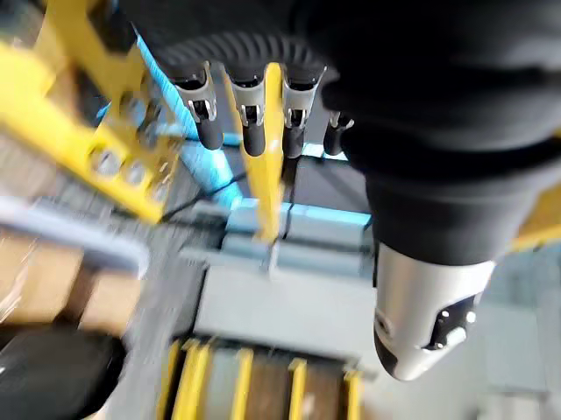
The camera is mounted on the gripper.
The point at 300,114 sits 15.1 cm from the camera.
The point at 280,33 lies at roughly 6.3 cm from the camera.
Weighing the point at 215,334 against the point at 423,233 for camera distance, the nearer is the point at 423,233.
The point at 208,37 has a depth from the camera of 7.2 cm.
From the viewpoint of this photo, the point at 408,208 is 7.2 cm away.
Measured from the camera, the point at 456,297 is 9.1 cm away.
